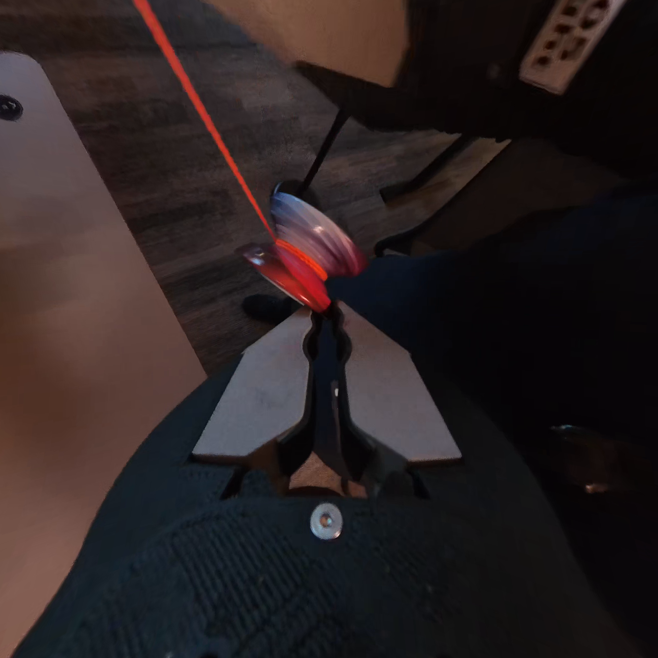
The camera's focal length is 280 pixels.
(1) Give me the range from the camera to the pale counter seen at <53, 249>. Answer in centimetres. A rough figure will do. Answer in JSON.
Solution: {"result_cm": 38}
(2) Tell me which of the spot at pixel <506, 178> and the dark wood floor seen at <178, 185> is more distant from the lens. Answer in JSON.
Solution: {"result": "dark wood floor seen at <178, 185>"}
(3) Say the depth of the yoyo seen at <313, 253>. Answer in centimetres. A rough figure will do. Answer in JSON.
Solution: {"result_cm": 12}
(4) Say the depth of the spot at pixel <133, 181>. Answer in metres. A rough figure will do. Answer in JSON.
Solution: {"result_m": 1.10}
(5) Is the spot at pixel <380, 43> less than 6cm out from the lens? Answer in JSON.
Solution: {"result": false}
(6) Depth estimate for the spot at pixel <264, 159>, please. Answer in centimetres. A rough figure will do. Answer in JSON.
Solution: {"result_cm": 131}
